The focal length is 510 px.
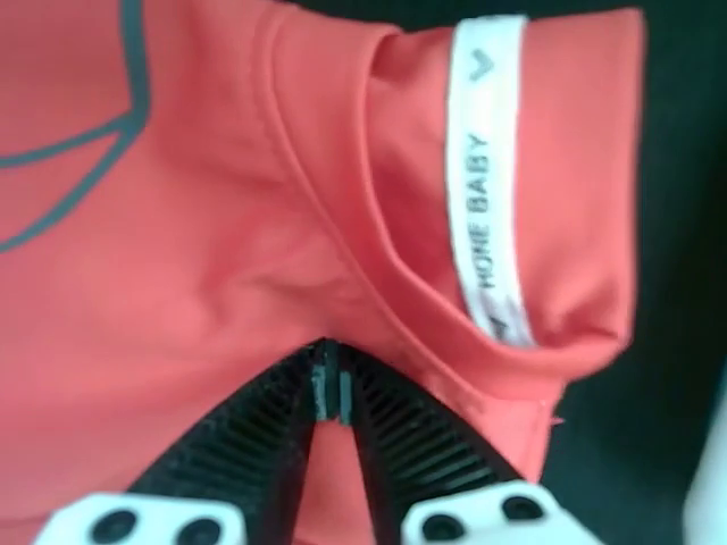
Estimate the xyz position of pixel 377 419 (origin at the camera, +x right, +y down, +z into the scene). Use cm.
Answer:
(0.4, 2.9, 9.8)

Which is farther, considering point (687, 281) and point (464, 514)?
point (687, 281)

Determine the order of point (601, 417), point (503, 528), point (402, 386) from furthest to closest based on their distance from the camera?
point (601, 417)
point (402, 386)
point (503, 528)

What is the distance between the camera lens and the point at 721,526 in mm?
107

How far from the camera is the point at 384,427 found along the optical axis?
9.6 cm

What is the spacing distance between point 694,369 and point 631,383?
0.017 metres

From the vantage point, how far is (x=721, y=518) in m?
0.107

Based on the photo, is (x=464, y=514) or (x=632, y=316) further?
(x=632, y=316)

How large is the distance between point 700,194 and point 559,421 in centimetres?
6.5

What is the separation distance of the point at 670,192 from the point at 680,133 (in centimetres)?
1.4

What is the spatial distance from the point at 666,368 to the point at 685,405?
12mm

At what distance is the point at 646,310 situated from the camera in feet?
0.422

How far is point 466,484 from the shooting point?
0.083 m

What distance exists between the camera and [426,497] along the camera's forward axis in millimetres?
81

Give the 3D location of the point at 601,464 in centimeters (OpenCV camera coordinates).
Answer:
(6.4, 5.3, 13.7)

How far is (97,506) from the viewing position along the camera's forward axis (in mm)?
73

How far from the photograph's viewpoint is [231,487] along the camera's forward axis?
0.269ft

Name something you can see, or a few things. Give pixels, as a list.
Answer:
- white label (489, 170)
